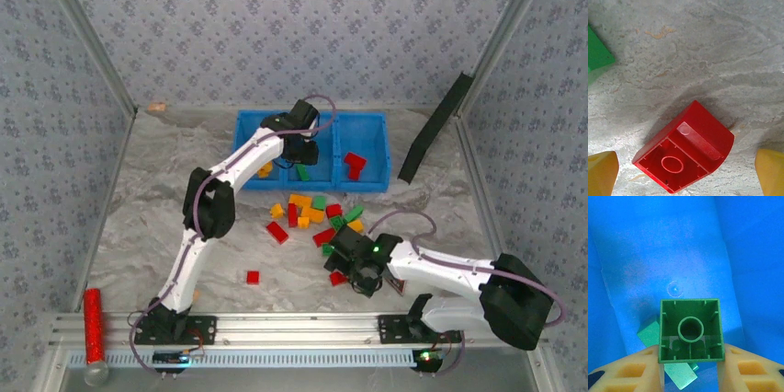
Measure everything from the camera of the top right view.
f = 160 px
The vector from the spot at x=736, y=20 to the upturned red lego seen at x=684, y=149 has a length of 7 centimetres.
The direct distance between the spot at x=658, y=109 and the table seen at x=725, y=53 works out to 5 centimetres.
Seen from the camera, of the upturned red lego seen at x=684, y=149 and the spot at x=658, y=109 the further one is the spot at x=658, y=109.
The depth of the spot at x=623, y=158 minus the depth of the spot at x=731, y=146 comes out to 5 centimetres.
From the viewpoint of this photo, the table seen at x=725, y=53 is 8 centimetres away.
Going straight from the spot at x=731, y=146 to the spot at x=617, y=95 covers 8 centimetres.
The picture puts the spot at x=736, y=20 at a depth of 7 centimetres.
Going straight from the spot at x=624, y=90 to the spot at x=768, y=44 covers 8 centimetres.
